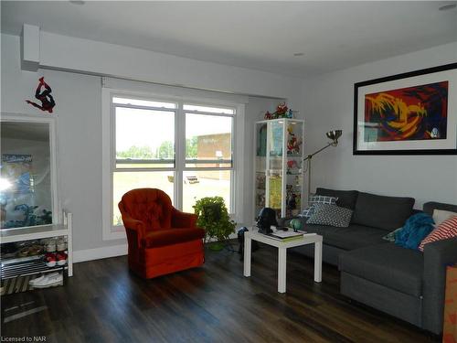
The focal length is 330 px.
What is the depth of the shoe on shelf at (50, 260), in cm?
341.4
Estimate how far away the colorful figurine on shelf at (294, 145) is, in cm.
502.0
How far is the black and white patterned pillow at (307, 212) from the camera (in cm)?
453.1
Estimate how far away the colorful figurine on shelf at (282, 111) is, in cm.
506.6
